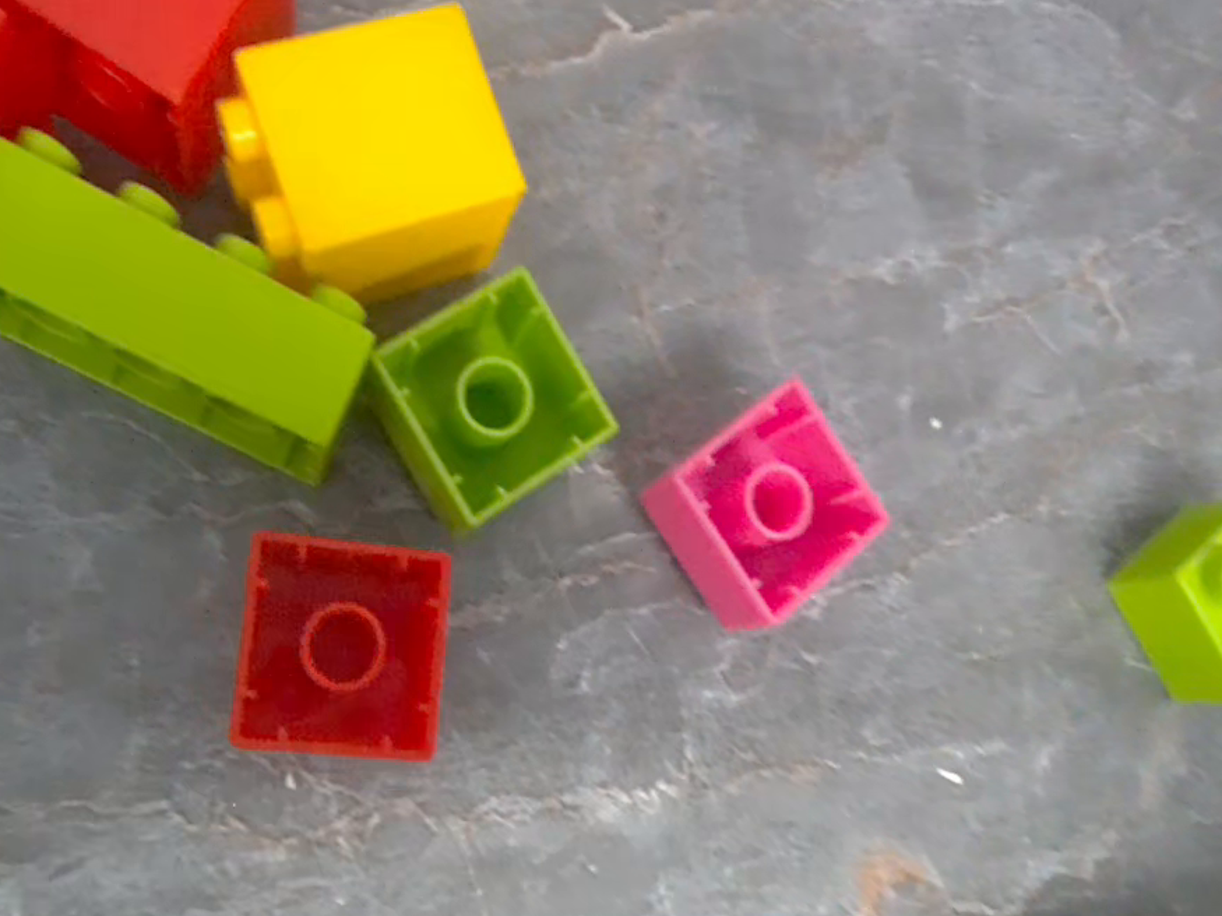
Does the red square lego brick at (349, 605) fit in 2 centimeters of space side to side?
no
